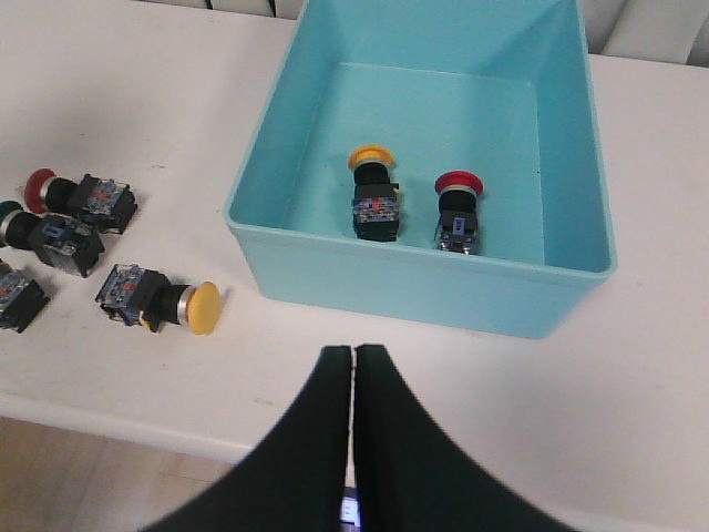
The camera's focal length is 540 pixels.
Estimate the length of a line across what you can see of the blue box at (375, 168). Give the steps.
Real size ≈ 23.7 cm
Edges: (242, 168), (602, 168)
Size in the image = 602 − 242 = 360 px
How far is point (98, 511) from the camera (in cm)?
104.1
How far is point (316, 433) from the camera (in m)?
0.078
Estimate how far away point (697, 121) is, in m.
0.536
